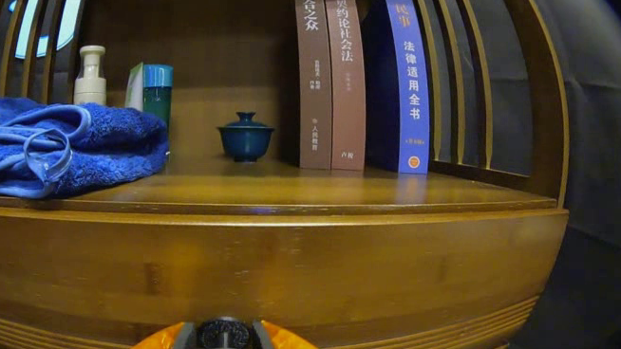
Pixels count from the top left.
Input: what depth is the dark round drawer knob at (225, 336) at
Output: Roughly 110 millimetres.
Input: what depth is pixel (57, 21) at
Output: Roughly 279 millimetres.
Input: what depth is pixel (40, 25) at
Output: Roughly 241 millimetres.
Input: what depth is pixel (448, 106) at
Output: Roughly 363 millimetres.
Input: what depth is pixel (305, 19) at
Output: Roughly 319 millimetres.
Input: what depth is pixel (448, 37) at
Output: Roughly 327 millimetres.
